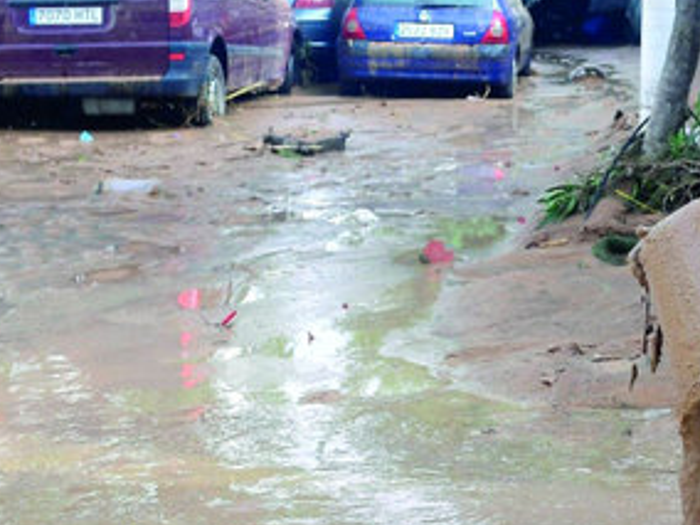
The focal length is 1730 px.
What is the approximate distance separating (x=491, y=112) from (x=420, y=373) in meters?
9.22

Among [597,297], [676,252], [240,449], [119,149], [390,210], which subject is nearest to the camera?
[676,252]

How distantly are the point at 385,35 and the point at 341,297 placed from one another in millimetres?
8838

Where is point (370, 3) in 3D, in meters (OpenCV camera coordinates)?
(0.21, -2.43, 16.50)

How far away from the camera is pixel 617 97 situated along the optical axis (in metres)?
16.2

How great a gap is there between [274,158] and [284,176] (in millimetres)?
815

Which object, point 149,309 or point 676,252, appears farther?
point 149,309

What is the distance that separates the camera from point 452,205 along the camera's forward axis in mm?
10341

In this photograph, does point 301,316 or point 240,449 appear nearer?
point 240,449

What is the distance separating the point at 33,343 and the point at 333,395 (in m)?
1.54

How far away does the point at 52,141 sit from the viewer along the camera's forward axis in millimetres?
13685

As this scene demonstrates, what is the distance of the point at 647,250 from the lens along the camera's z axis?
3382mm

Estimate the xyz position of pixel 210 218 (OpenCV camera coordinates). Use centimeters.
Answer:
(-79, -25, 1001)

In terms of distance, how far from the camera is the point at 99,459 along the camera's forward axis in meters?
5.50

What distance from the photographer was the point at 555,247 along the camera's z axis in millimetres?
8342

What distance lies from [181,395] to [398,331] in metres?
1.19

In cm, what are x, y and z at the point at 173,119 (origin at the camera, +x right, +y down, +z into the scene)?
(-144, -117, 1450)

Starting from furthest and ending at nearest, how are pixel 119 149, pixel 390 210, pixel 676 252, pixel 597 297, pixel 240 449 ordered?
1. pixel 119 149
2. pixel 390 210
3. pixel 597 297
4. pixel 240 449
5. pixel 676 252

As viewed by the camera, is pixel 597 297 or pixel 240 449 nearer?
pixel 240 449

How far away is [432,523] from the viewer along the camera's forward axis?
4831 millimetres

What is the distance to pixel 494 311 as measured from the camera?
7.28 meters

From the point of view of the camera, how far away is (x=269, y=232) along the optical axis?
9500 millimetres

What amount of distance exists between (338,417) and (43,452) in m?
0.99
